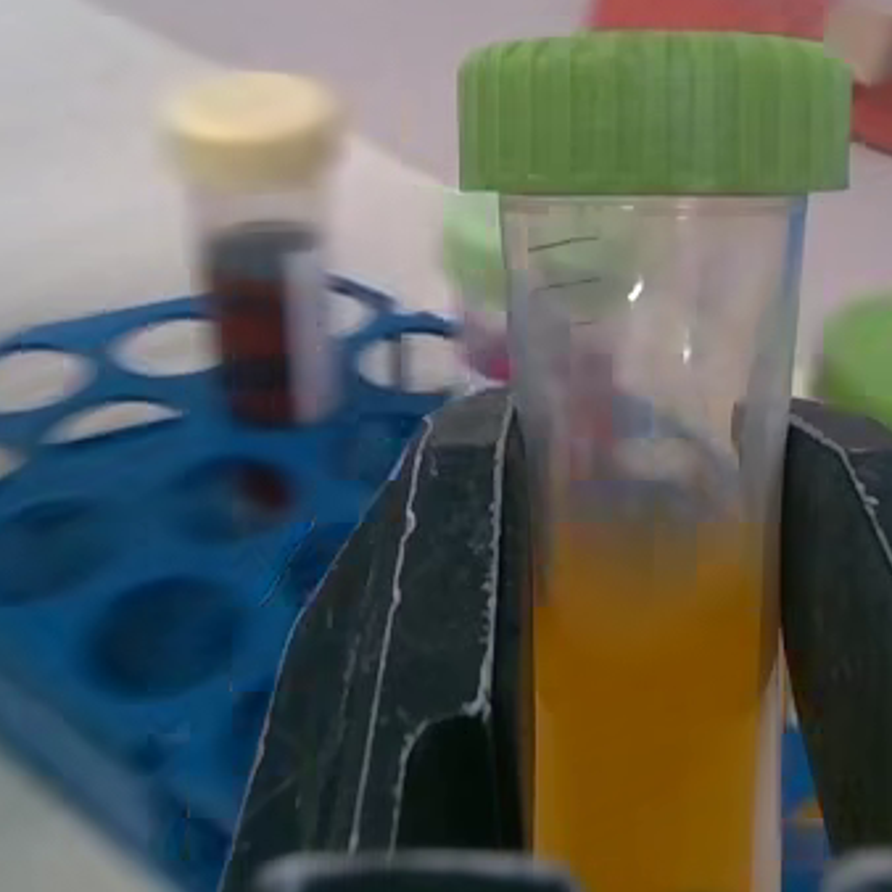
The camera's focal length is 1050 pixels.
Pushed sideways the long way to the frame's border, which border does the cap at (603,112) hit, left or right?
Left.
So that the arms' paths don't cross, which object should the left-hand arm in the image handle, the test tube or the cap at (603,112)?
The test tube.
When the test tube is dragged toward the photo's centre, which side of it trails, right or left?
Left.
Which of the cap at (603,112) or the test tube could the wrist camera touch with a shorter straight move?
The cap.
